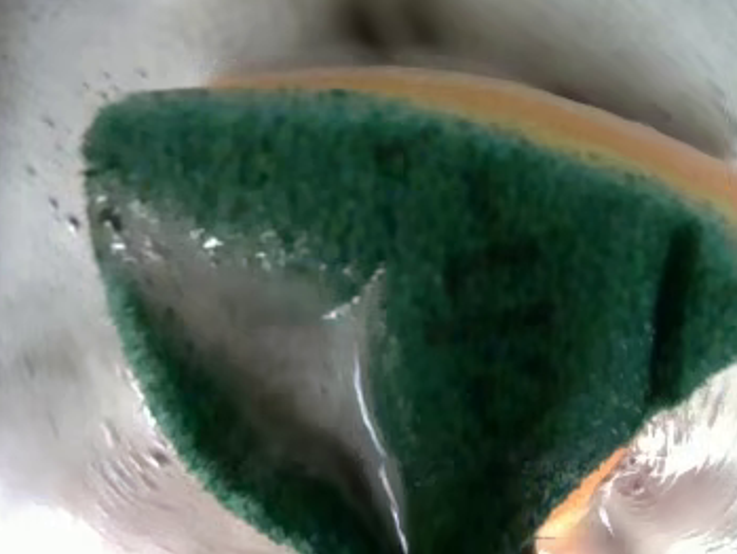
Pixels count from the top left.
Straight-line distance, the surface at [91, 531] to the surface at [577, 529]? Answer in millimetres. Just the number. -> 73
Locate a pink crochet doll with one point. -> pink crochet doll not visible
Checking: how far is the surface at [165, 218] from my camera right now? Answer in millimetres. Just the number. -> 86
Checking: how far is the sponge at [455, 343] from the surface at [497, 516]? Answer in millimetres. Just the number. -> 20
